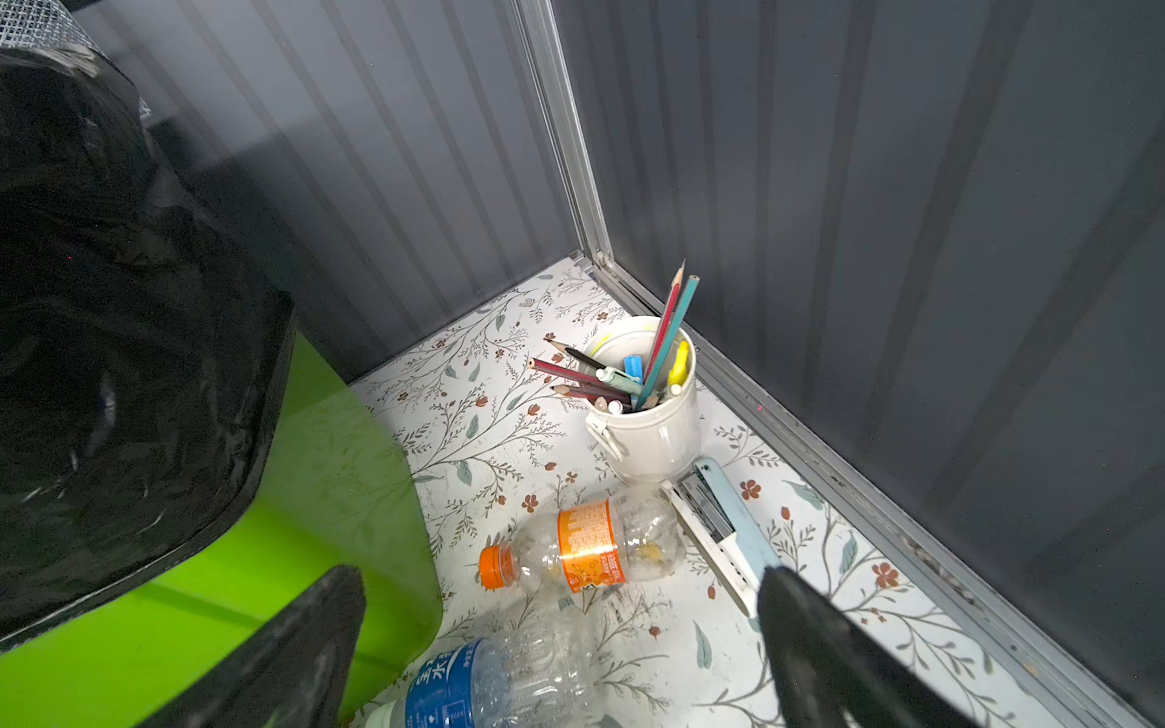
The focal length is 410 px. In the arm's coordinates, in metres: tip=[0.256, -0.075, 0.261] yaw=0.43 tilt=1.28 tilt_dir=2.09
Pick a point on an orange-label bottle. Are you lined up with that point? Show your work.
Orange-label bottle: at (592, 567)
Going straight down, the gripper lands at: (671, 725)
Error right in the picture ≈ -0.036 m
Error up in the picture ≈ 0.078 m
Picture right, in the arm's axes = (cos(yaw), sin(yaw)) = (cos(0.43), sin(0.43)) = (0.909, 0.417)
Picture up, in the arm's axes = (-sin(yaw), cos(yaw)) = (-0.417, 0.909)
Move = error right × picture right + error up × picture up = -0.036 × (0.909, 0.417) + 0.078 × (-0.417, 0.909) = (-0.065, 0.056) m
New position = tip + move = (0.256, -0.075) + (-0.065, 0.056) = (0.191, -0.019) m
Distance to move = √((-0.065)² + 0.056²) = 0.086 m
Lined up (within 0.02 m)? 0.086 ≥ 0.02, so no
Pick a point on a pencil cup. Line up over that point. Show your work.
Pencil cup: at (649, 441)
Going straight down, the gripper lands at: (671, 725)
Error right in the picture ≈ 0.021 m (measured parallel to the ground, though from here the point appears left of the landing spot)
Error up in the picture ≈ 0.147 m
Picture right, in the arm's axes = (cos(yaw), sin(yaw)) = (cos(0.43), sin(0.43)) = (0.909, 0.417)
Picture up, in the arm's axes = (-sin(yaw), cos(yaw)) = (-0.417, 0.909)
Move = error right × picture right + error up × picture up = 0.021 × (0.909, 0.417) + 0.147 × (-0.417, 0.909) = (-0.042, 0.142) m
New position = tip + move = (0.256, -0.075) + (-0.042, 0.142) = (0.214, 0.067) m
Distance to move = √((-0.042)² + 0.142²) = 0.148 m
Lined up to begin with (within 0.02 m)? 0.148 ≥ 0.02, so no
